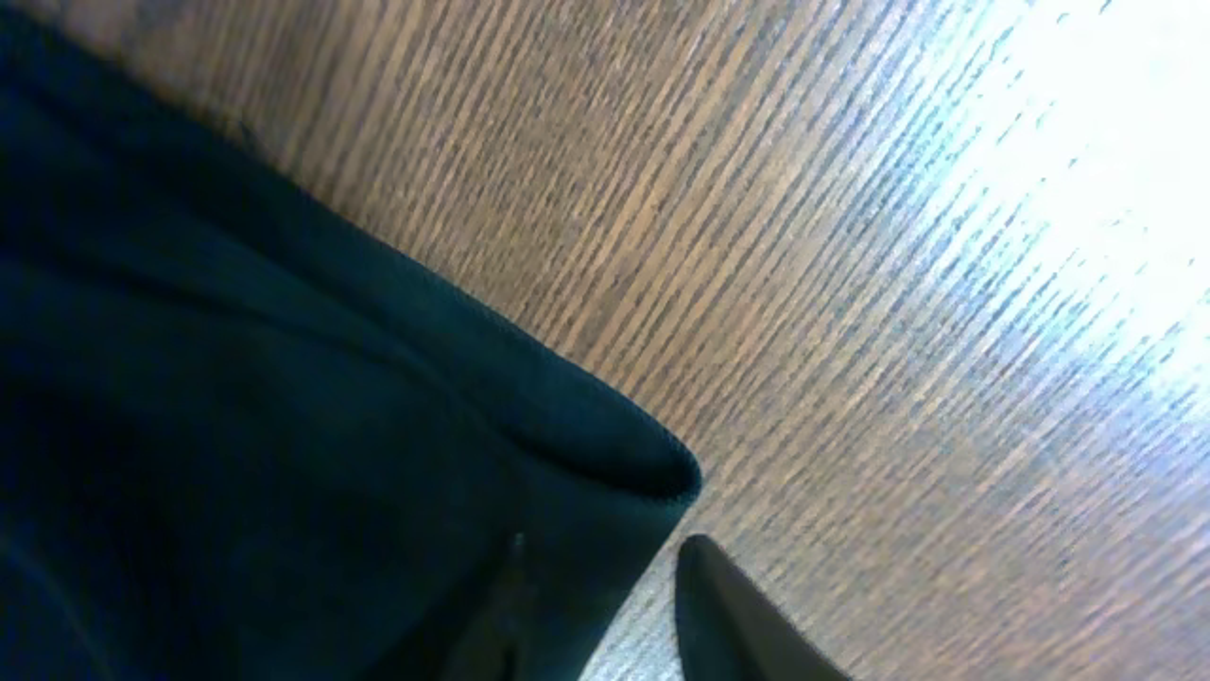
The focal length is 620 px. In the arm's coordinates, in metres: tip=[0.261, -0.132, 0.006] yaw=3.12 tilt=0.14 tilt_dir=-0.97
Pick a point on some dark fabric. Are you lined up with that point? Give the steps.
Dark fabric: pixel (295, 434)
Going straight down, the gripper lands at: (606, 508)
Error right in the image ≈ -0.055 m
Error up in the image ≈ 0.012 m
Image right, in the arm's axes = (cos(yaw), sin(yaw)) = (cos(3.12), sin(3.12)) = (-1.000, 0.022)
Image up, in the arm's axes = (-sin(yaw), cos(yaw)) = (-0.022, -1.000)
Move = error right * image right + error up * image up = -0.055 * (-1.000, 0.022) + 0.012 * (-0.022, -1.000) = (0.055, -0.013) m
New position = tip + move = (0.261, -0.132) + (0.055, -0.013) = (0.316, -0.145) m
Length of the move = sqrt(0.055^2 + (-0.013)^2) = 0.057 m
Lined up (within 0.02 m)? 0.057 >= 0.02, so no
